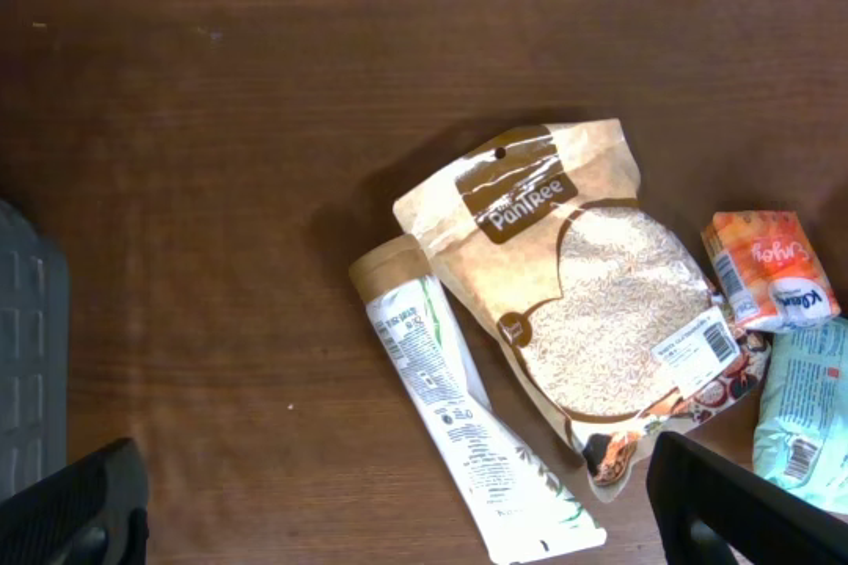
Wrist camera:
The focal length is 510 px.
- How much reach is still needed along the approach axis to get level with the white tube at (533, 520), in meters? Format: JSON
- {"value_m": 0.14}
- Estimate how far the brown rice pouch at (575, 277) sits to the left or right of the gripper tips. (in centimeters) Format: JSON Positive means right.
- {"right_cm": 11}
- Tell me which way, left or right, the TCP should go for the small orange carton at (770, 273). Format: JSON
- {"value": "right"}
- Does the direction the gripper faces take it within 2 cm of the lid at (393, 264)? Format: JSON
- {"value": false}
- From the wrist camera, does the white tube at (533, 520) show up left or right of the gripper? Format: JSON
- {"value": "right"}
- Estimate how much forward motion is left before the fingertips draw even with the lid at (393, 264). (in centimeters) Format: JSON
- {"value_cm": 20}
